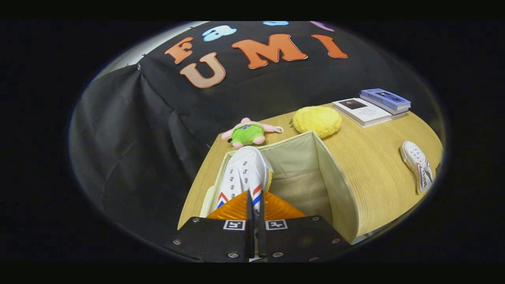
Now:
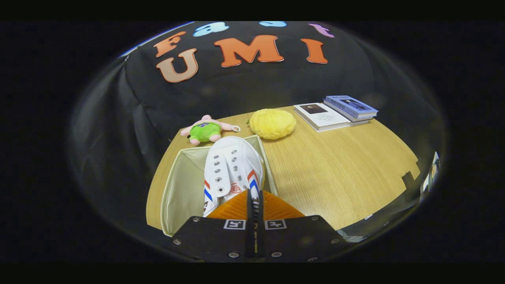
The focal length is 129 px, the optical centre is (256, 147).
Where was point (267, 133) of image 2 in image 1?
[315, 131]
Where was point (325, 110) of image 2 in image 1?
[364, 105]
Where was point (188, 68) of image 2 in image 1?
[215, 72]
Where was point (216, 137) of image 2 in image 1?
[260, 138]
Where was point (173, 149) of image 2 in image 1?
[214, 154]
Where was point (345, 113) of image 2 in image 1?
[385, 106]
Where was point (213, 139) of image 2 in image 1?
[257, 142]
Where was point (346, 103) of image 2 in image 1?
[383, 96]
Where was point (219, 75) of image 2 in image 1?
[250, 77]
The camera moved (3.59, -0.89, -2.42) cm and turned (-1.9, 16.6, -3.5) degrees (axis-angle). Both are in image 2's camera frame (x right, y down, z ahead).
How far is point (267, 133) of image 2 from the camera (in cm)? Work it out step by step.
Match in image 1: (315, 131)
Lens distortion: too large to triangulate
Estimated depth ≈ 41.4 cm
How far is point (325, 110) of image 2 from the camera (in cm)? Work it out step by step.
Match in image 1: (364, 105)
Lens distortion: too large to triangulate
Estimated depth ≈ 53.9 cm
